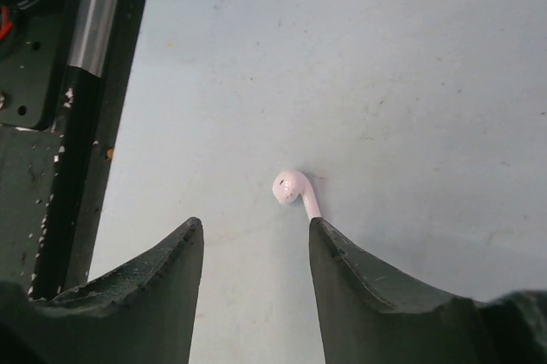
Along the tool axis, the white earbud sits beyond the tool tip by 34 mm.
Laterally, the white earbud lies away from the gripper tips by 19 mm to the right.
